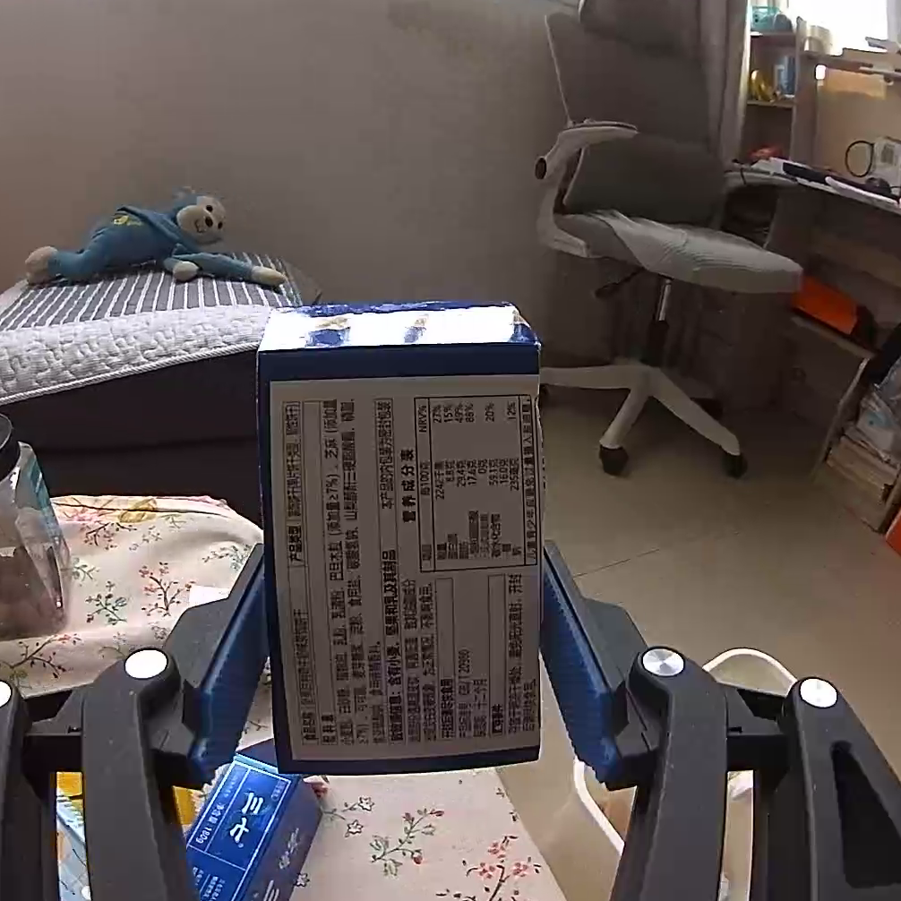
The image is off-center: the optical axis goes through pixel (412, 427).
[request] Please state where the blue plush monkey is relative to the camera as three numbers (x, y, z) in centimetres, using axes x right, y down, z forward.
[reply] [-38.8, -30.8, 84.1]
